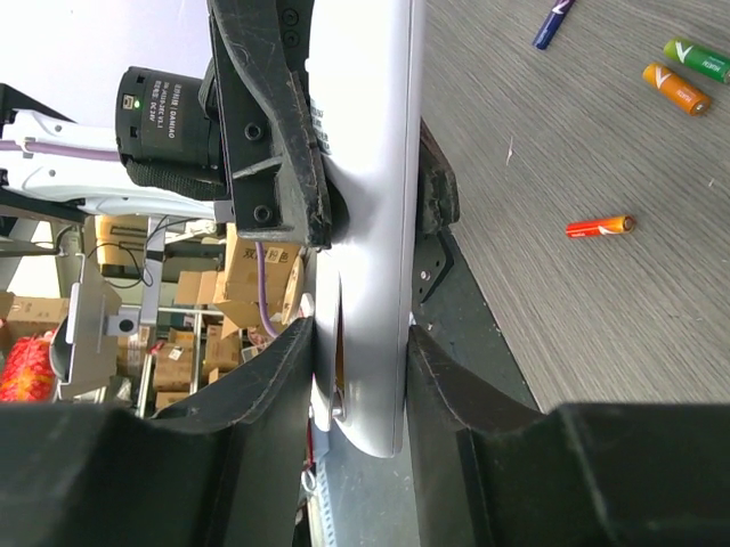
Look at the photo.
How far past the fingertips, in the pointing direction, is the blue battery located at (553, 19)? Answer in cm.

Moving straight along its axis, the tool tip reaches the level of the blue battery located at (553, 19) after 27.3 cm.

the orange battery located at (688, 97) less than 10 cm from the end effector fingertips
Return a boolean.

false

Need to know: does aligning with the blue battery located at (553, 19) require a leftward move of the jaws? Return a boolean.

false

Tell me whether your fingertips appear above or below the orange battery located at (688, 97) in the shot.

In the shot, the fingertips are below the orange battery located at (688, 97).

